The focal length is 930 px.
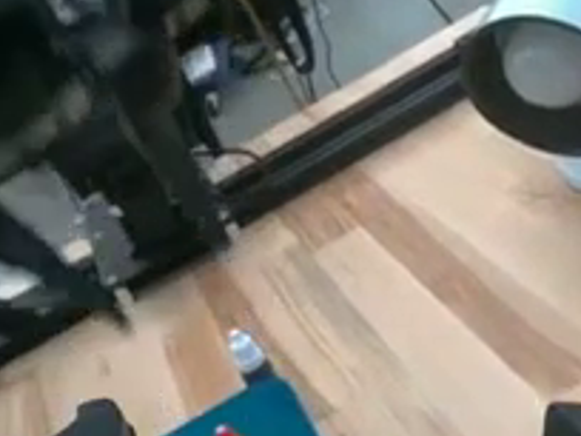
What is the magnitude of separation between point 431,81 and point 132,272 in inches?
12.46

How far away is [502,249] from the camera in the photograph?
1.975 ft

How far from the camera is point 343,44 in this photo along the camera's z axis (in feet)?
11.380

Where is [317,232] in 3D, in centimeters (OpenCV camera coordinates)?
(2.1, 1.2, 73.2)

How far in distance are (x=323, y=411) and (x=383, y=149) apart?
321 mm

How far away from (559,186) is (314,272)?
18.1 centimetres

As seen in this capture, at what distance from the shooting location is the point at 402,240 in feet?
2.187

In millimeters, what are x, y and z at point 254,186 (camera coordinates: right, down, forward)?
(-32, -26, 817)

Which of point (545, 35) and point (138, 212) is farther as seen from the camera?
point (138, 212)

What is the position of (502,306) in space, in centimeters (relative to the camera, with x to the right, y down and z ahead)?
(12.5, 5.3, 55.3)

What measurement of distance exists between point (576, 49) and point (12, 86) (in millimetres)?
346

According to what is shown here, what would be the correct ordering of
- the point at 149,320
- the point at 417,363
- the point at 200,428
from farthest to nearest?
the point at 149,320, the point at 417,363, the point at 200,428

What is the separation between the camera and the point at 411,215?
27.18 inches

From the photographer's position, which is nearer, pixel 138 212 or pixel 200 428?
pixel 200 428

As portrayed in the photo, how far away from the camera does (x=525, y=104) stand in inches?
22.82

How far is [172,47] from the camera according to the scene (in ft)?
1.148

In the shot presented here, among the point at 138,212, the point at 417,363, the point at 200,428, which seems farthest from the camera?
the point at 138,212

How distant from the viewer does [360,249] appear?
681mm

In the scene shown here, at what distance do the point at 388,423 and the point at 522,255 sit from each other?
15.0cm

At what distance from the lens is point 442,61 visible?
87.0 centimetres

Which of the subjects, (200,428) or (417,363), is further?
(417,363)

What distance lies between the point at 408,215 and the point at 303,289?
97 mm

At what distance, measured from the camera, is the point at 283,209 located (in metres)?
0.796
